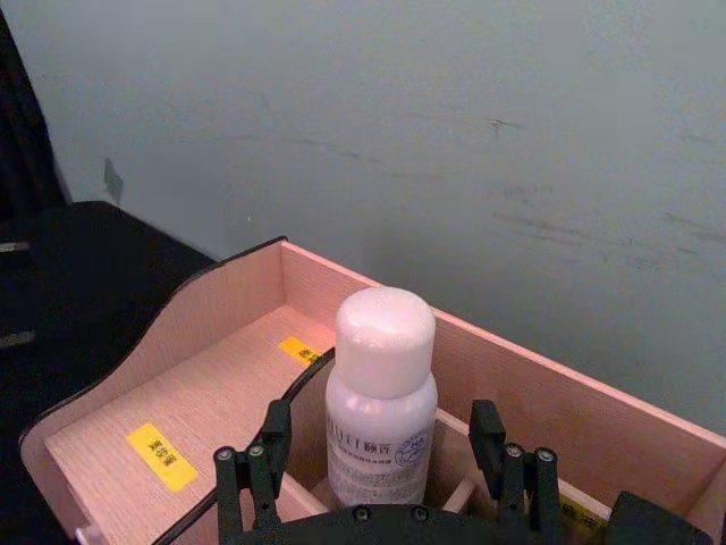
What is the Euclidean distance between the facial cleanser at column 382, row 376 and the spot at column 120, row 242 in centimeters? Round it. Answer: 58 centimeters.
What is the Euclidean distance between the spot at column 422, row 72 and the spot at column 538, row 386 in centimeters? Round it. Answer: 21 centimeters.
What is the Euclidean distance between the spot at column 332, row 130 and the spot at column 312, row 38 in centimeters? Round it. Answer: 7 centimeters.
What is the Euclidean distance between the spot at column 386, row 310 and the spot at column 343, row 150 in centimeters? Round it. Answer: 25 centimeters.
Compared to the facial cleanser at column 382, row 376, how much farther from the lens is the spot at column 332, row 130 in centimeters? Round it. Answer: 22 centimeters.
